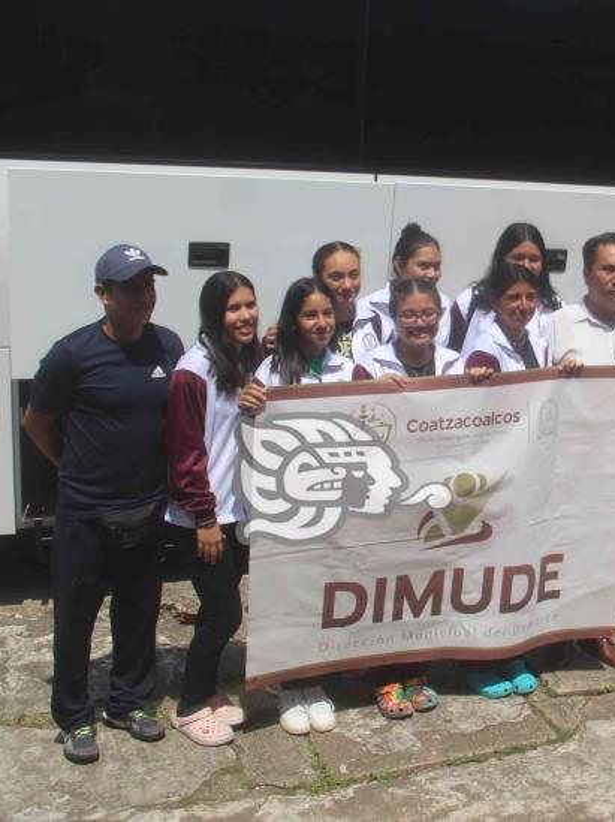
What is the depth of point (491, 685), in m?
4.574
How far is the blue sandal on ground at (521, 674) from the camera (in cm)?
462.1
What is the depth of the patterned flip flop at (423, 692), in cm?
442.8
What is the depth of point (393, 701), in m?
4.363
